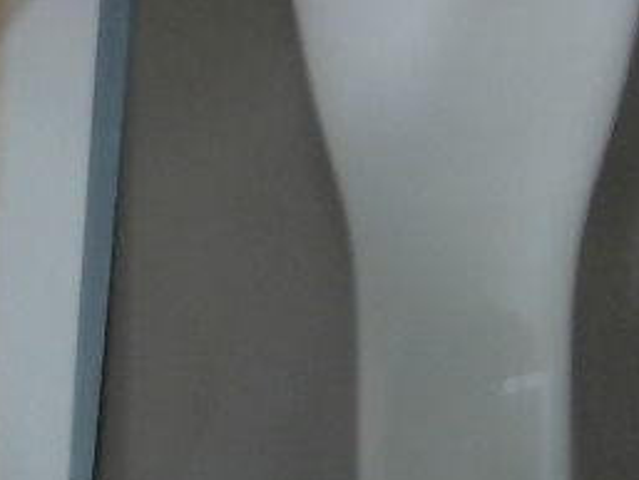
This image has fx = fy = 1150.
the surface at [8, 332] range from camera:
9 in
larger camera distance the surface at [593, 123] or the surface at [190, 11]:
the surface at [190, 11]
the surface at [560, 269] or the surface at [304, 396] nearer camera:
the surface at [560, 269]
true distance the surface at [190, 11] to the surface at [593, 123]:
4 in
